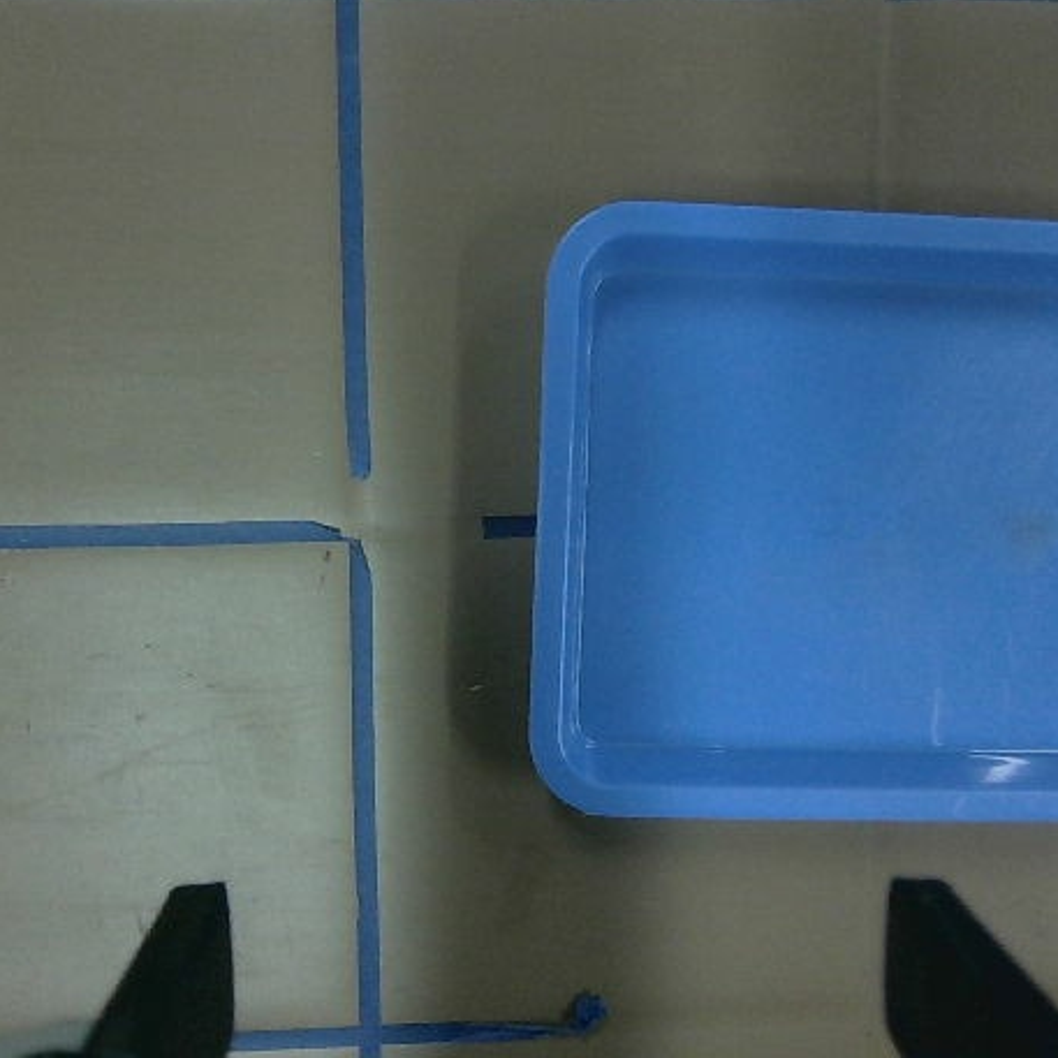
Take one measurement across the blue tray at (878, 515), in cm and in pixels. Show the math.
Physical size ≈ 24.2 cm
Opposite edges: (871, 818), (885, 214)
Size in pixels = √((885 - 871)² + (818 - 214)²) = 604 px
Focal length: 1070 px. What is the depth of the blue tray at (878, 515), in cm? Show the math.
Distance from the camera = focal length × physical size / size in pixels = 1070 × 24.2 / 604 = 42.9 cm
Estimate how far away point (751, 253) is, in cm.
42.2
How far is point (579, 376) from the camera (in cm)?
42.6
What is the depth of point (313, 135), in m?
0.440
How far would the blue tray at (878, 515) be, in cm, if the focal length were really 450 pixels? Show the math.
Distance from the camera = focal length × physical size / size in pixels = 450 × 24.2 / 604 = 18.0 cm
